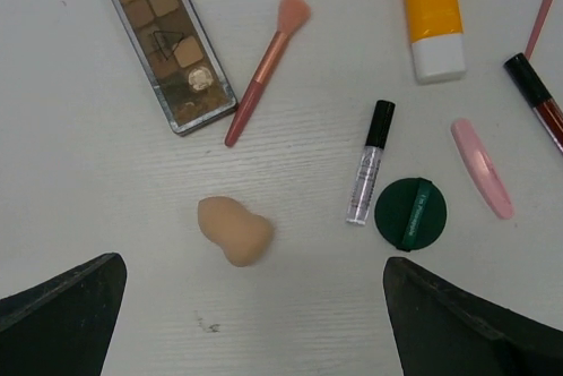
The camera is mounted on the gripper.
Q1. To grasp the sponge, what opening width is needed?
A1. about 3.3 cm

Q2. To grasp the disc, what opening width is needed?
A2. about 5.0 cm

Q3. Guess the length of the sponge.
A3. about 5.4 cm

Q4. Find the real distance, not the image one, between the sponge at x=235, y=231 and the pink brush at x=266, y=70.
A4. about 11.8 cm

